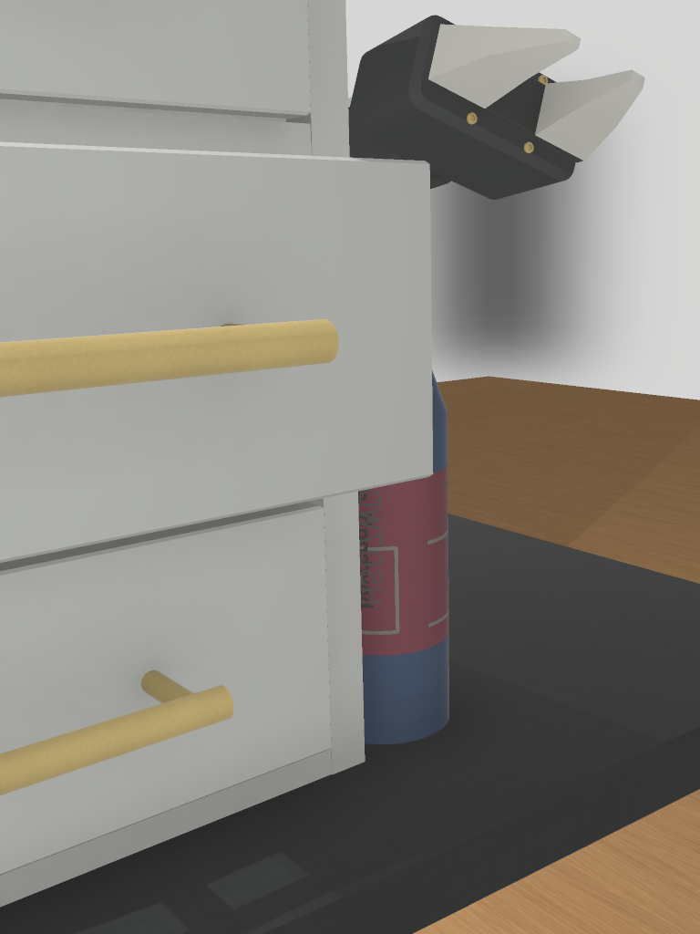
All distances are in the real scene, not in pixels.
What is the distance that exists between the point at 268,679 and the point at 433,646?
3.66 inches

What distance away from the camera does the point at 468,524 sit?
2.604 feet

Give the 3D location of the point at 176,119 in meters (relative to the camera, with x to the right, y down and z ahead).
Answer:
(-0.056, -0.112, 0.335)

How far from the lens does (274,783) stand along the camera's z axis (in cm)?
39.9

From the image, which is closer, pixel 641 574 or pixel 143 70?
pixel 143 70

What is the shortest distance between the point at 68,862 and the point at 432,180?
1.165 ft

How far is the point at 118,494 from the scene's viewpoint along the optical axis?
26.3 cm

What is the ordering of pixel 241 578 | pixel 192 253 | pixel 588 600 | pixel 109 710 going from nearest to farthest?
pixel 192 253 < pixel 109 710 < pixel 241 578 < pixel 588 600

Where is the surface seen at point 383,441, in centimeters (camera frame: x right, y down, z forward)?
(1.0, -0.8, 31.4)

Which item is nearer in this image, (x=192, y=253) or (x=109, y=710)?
(x=192, y=253)

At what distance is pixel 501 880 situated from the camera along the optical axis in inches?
15.14

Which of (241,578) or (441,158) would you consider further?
(441,158)

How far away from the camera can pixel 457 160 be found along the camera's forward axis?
0.497m

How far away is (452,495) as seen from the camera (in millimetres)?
3524

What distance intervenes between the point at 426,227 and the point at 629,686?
0.274 m

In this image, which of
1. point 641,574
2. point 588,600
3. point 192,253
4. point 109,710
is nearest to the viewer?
point 192,253

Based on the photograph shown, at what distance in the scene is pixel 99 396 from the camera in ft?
0.839

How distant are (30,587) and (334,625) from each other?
0.131 metres

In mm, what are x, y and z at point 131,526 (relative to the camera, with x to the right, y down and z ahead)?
(-56, 15, 266)

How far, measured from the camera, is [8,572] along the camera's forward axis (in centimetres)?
31.0

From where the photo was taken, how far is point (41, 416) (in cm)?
24.7

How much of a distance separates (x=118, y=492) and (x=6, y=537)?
0.030 meters

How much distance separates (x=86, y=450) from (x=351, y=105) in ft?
0.973
